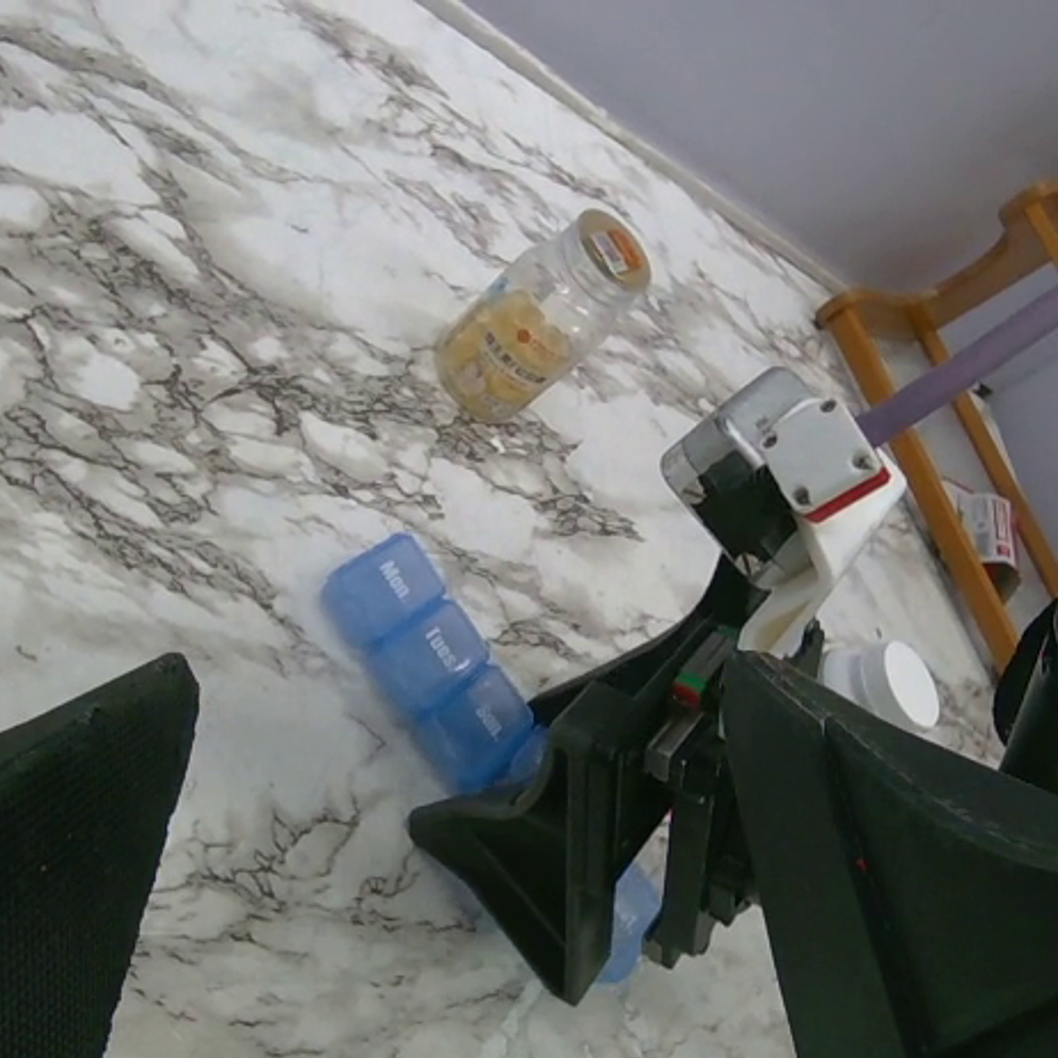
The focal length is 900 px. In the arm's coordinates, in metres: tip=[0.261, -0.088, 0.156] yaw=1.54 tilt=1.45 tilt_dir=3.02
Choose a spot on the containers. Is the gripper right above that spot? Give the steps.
Containers: at (427, 653)
Going straight down, the gripper lands at: (164, 850)
Gap right in the image ≈ 0.069 m
Gap up in the image ≈ 0.071 m
Image right, in the arm's axes = (cos(yaw), sin(yaw)) = (cos(1.54), sin(1.54)) = (0.031, 1.000)
Image up, in the arm's axes = (-sin(yaw), cos(yaw)) = (-1.000, 0.031)
Move = gap right × image right + gap up × image up = 0.069 × (0.031, 1.000) + 0.071 × (-1.000, 0.031) = (-0.069, 0.071) m
New position = tip + move = (0.261, -0.088) + (-0.069, 0.071) = (0.192, -0.017) m
Length of the move = √((-0.069)² + 0.071²) = 0.099 m
Lined up (within 0.02 m)? 0.099 ≥ 0.02, so no
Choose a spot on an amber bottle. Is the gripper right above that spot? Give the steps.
Amber bottle: at (541, 321)
Going straight down, the gripper lands at: (164, 850)
Gap right in the image ≈ 0.092 m
Gap up in the image ≈ 0.210 m
Image right, in the arm's axes = (cos(yaw), sin(yaw)) = (cos(1.54), sin(1.54)) = (0.031, 1.000)
Image up, in the arm's axes = (-sin(yaw), cos(yaw)) = (-1.000, 0.031)
Move = gap right × image right + gap up × image up = 0.092 × (0.031, 1.000) + 0.210 × (-1.000, 0.031) = (-0.207, 0.099) m
New position = tip + move = (0.261, -0.088) + (-0.207, 0.099) = (0.054, 0.011) m
Length of the move = √((-0.207)² + 0.099²) = 0.229 m
Lined up (within 0.02 m)? 0.229 ≥ 0.02, so no
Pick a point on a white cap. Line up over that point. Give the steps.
White cap: at (885, 681)
Going straight down, the gripper lands at: (164, 850)
Gap right in the image ≈ 0.252 m
Gap up in the image ≈ 0.087 m
Image right, in the arm's axes = (cos(yaw), sin(yaw)) = (cos(1.54), sin(1.54)) = (0.031, 1.000)
Image up, in the arm's axes = (-sin(yaw), cos(yaw)) = (-1.000, 0.031)
Move = gap right × image right + gap up × image up = 0.252 × (0.031, 1.000) + 0.087 × (-1.000, 0.031) = (-0.079, 0.255) m
New position = tip + move = (0.261, -0.088) + (-0.079, 0.255) = (0.182, 0.167) m
Length of the move = √((-0.079)² + 0.255²) = 0.267 m
Lined up before moving (within 0.02 m)? 0.267 ≥ 0.02, so no
